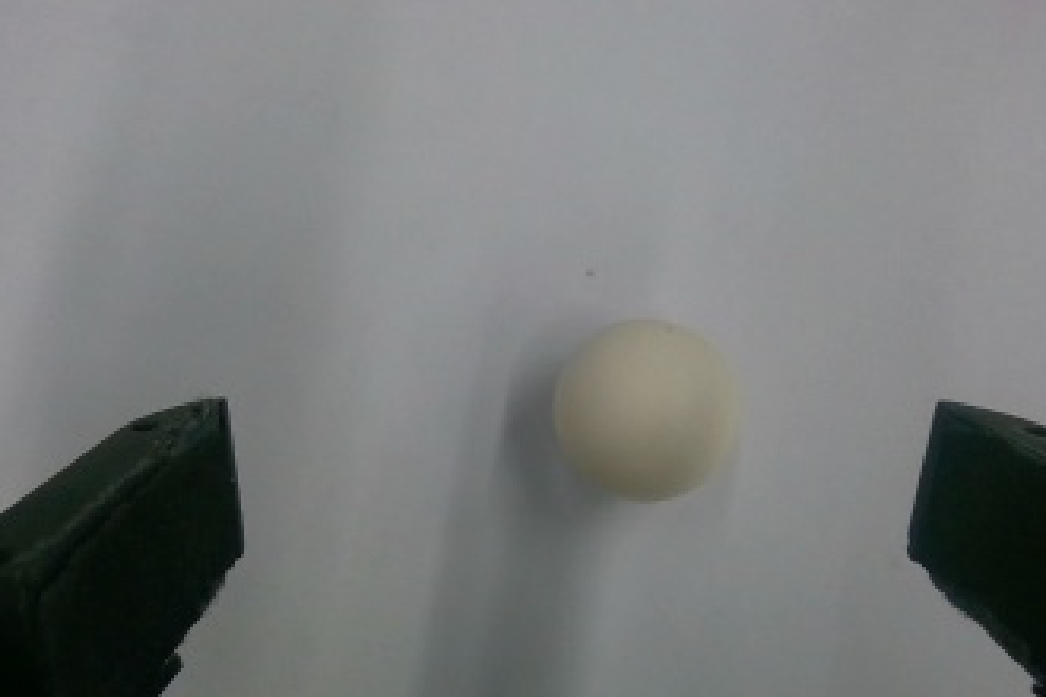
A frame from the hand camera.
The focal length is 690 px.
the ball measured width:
1.6 in
